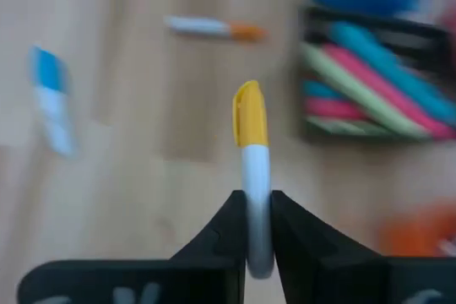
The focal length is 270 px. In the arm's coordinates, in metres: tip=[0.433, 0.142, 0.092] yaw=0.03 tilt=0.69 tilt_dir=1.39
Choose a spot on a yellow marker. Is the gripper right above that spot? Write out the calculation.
Yellow marker: at (250, 165)
Spot straight below the gripper: (258, 199)
Offset right in the image: about -0.005 m
Offset up in the image: about 0.012 m
Image right, in the arm's axes = (cos(yaw), sin(yaw)) = (cos(0.03), sin(0.03)) = (1.000, 0.030)
Image up, in the arm's axes = (-sin(yaw), cos(yaw)) = (-0.030, 1.000)
Move = offset right * image right + offset up * image up = -0.005 * (1.000, 0.030) + 0.012 * (-0.030, 1.000) = (-0.005, 0.012) m
Target = tip + move = (0.433, 0.142) + (-0.005, 0.012) = (0.428, 0.154) m
Length of the move = sqrt((-0.005)^2 + 0.012^2) = 0.013 m
Lined up (within 0.02 m)? 0.013 < 0.02, so yes
